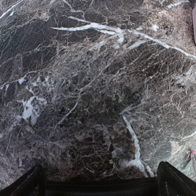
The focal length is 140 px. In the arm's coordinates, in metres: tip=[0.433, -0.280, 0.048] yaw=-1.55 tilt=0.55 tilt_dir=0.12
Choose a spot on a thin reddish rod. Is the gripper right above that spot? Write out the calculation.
Thin reddish rod: at (194, 165)
Spot straight below the gripper: (104, 160)
Error right in the image ≈ 0.097 m
Error up in the image ≈ -0.016 m
Image right, in the arm's axes = (cos(yaw), sin(yaw)) = (cos(-1.55), sin(-1.55)) = (0.021, -1.000)
Image up, in the arm's axes = (-sin(yaw), cos(yaw)) = (1.000, 0.021)
Move = error right × image right + error up × image up = 0.097 × (0.021, -1.000) + (-0.016) × (1.000, 0.021) = (-0.014, -0.097) m
Target = tip + move = (0.433, -0.280) + (-0.014, -0.097) = (0.419, -0.377) m
Length of the move = √((-0.014)² + (-0.097)²) = 0.098 m
Lined up (within 0.02 m)? 0.098 ≥ 0.02, so no
